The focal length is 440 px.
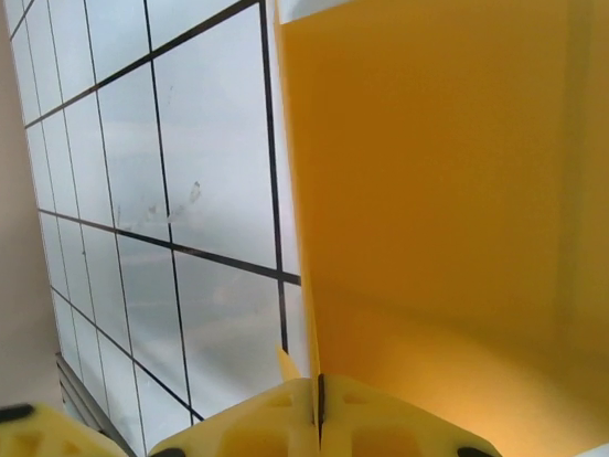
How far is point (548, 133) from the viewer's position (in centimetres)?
8.7

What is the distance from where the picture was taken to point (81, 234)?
15.77 inches

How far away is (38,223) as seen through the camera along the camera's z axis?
0.585 m

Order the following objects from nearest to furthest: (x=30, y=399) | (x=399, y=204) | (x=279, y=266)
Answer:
(x=399, y=204) < (x=279, y=266) < (x=30, y=399)

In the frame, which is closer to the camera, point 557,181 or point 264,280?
point 557,181

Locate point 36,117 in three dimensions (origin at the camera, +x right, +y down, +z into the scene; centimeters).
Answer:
(-29.1, -12.1, 47.8)

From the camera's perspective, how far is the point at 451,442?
0.204 ft

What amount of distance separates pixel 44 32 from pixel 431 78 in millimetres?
413

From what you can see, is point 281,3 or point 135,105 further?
point 135,105

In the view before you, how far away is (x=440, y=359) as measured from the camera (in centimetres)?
11.2

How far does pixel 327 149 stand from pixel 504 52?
0.189 feet

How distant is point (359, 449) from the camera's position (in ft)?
0.226

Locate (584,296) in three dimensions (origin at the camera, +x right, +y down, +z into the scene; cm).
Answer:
(5.6, 1.4, 8.6)

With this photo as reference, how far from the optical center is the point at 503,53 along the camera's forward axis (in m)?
0.092

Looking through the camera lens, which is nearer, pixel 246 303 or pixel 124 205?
pixel 246 303

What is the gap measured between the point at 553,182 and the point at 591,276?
0.79 inches

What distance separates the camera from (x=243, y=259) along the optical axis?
185mm

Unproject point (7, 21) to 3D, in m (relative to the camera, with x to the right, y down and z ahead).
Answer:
(-0.351, -0.244, 0.521)

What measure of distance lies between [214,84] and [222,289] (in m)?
0.091

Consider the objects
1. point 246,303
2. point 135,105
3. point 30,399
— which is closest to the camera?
point 246,303

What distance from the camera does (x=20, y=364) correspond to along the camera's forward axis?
0.598 meters

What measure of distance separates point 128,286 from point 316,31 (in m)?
0.244

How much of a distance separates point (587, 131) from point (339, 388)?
0.068 meters
